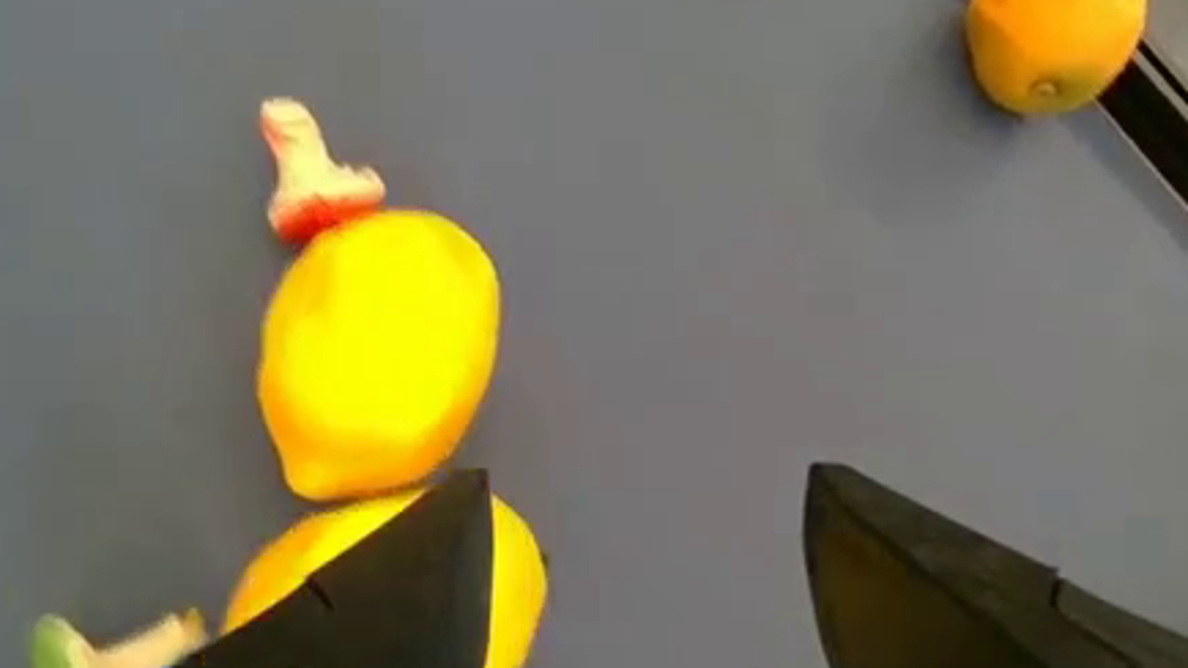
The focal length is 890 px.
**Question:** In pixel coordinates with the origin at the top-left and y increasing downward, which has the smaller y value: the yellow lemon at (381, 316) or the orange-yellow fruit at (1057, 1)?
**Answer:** the orange-yellow fruit

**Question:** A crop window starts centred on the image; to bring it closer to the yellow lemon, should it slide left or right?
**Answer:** left

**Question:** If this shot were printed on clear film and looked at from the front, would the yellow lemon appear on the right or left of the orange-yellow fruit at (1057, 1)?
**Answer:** left

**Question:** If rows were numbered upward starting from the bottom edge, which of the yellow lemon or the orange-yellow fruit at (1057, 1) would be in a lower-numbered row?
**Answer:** the yellow lemon

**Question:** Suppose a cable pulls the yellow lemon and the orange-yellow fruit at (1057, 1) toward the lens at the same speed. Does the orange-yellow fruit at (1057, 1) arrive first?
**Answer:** no

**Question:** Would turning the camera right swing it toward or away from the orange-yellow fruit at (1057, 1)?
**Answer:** toward

